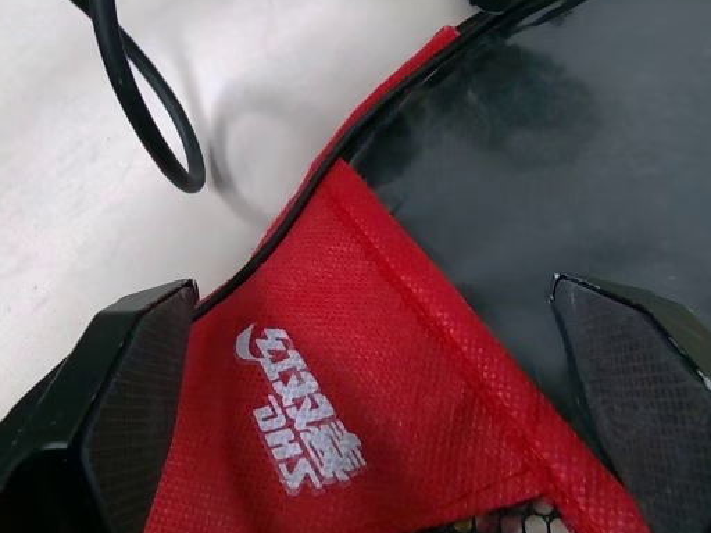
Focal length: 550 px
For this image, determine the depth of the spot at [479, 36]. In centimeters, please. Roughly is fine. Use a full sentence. The z-distance from the camera to the spot at [479, 36] is 15 centimeters.
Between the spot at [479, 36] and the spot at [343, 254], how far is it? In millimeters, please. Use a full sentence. distance from the spot at [343, 254] to the spot at [479, 36] is roughly 79 millimeters
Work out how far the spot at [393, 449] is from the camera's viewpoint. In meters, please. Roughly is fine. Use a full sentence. The camera sees the spot at [393, 449] at a depth of 0.10 meters.
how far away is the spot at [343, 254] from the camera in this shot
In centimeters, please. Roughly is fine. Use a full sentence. The spot at [343, 254] lies at roughly 13 centimeters from the camera.
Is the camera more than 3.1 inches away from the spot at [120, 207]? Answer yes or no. yes
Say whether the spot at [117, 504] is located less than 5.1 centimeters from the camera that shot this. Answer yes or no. no
